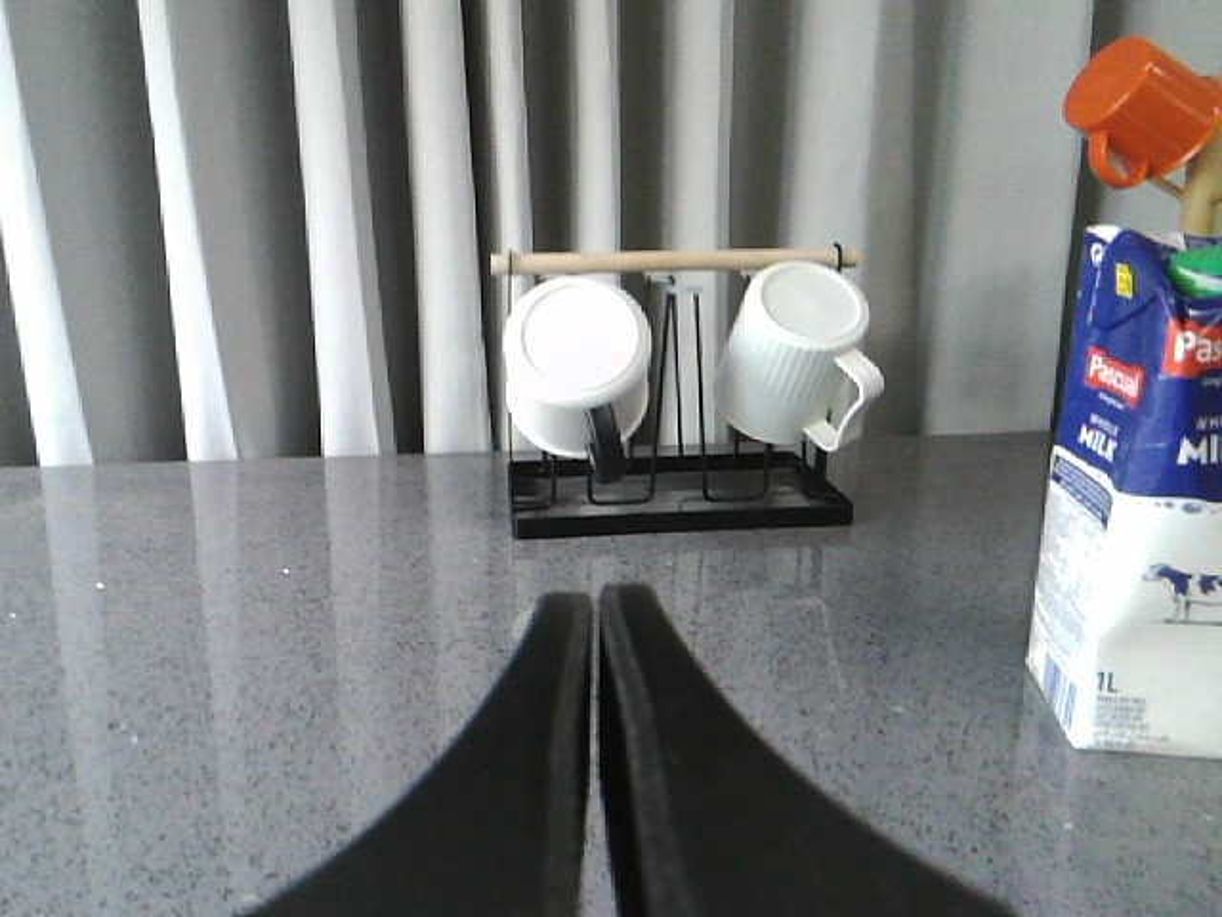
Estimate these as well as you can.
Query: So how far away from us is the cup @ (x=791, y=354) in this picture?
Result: Roughly 22.1 inches from the viewpoint.
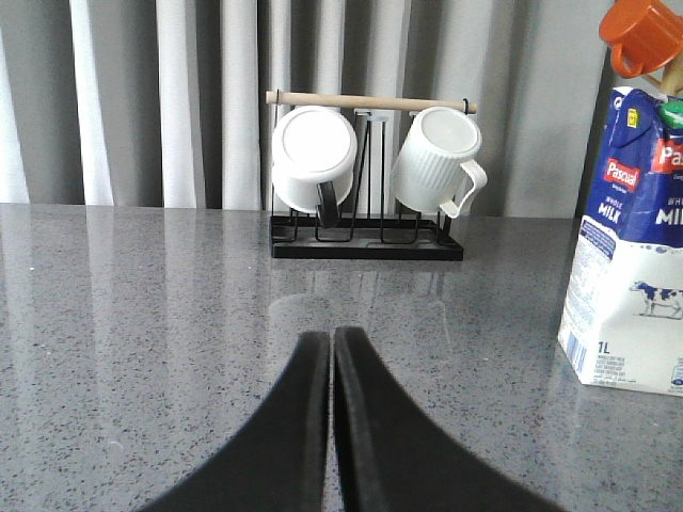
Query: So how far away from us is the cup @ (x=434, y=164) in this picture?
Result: Roughly 21.8 inches from the viewpoint.
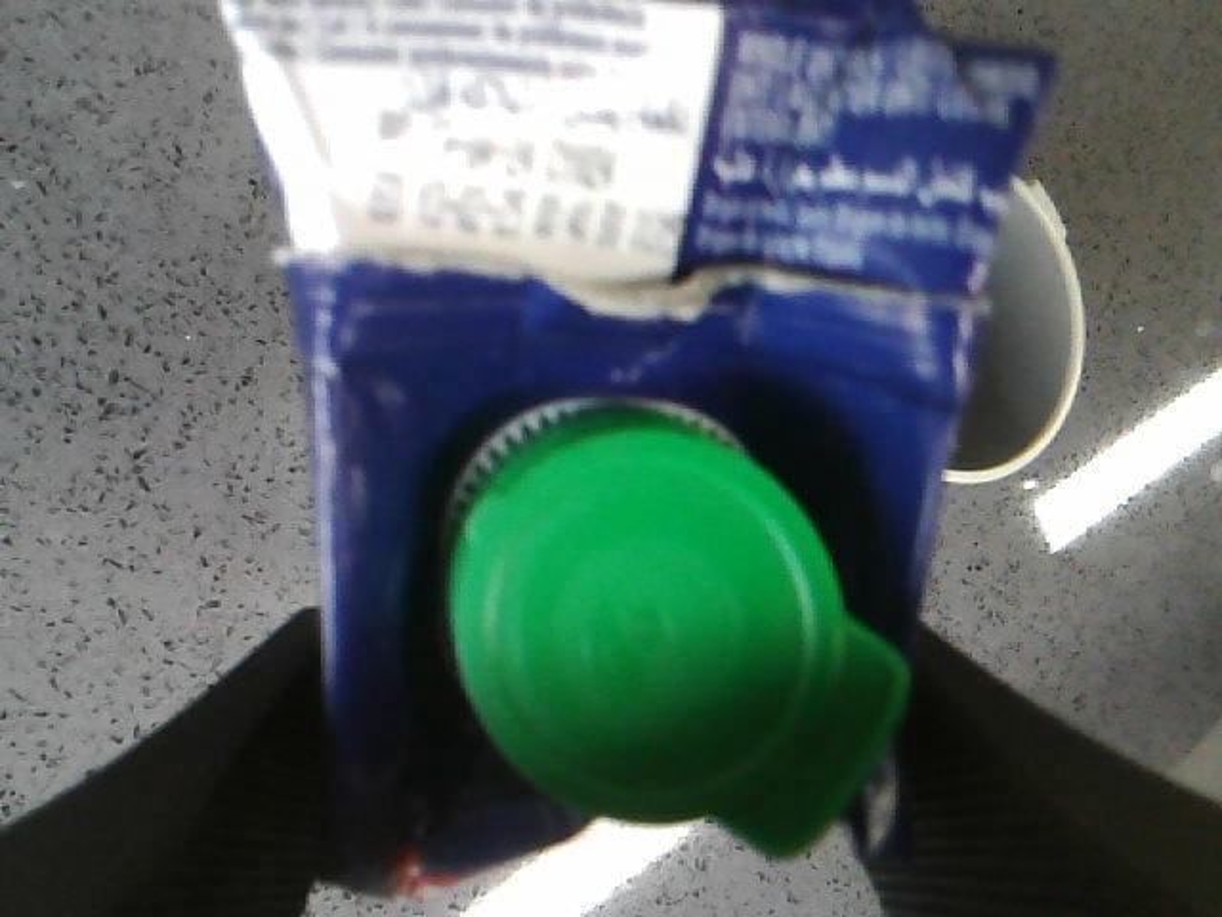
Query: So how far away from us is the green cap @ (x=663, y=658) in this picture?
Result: Roughly 2.8 inches from the viewpoint.
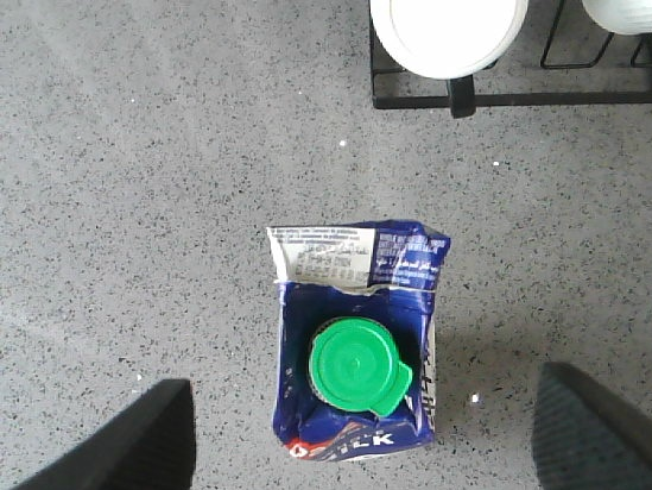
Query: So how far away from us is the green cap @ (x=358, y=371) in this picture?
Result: Roughly 7.8 inches from the viewpoint.
